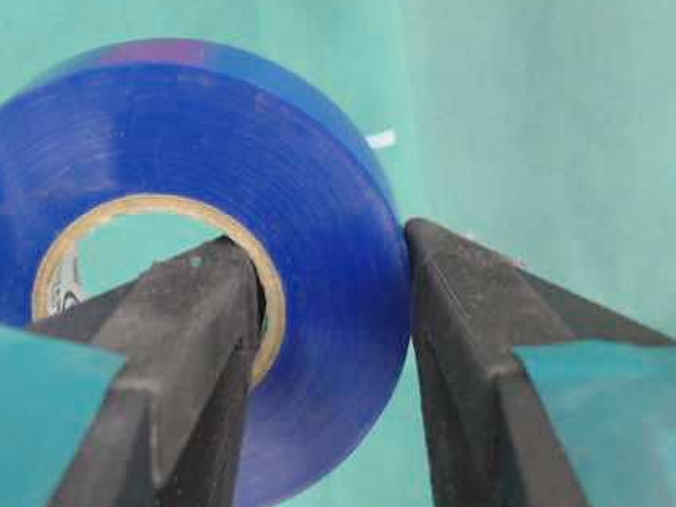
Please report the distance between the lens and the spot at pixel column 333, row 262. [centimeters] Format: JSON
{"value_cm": 14.5}
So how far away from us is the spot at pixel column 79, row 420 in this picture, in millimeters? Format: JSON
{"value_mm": 77}
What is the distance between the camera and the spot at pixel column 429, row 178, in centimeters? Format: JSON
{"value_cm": 29.8}
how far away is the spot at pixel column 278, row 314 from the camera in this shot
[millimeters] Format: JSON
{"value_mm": 148}
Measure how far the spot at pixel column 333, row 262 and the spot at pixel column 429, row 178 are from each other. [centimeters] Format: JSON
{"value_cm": 15.7}
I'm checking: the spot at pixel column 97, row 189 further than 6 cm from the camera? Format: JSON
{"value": true}
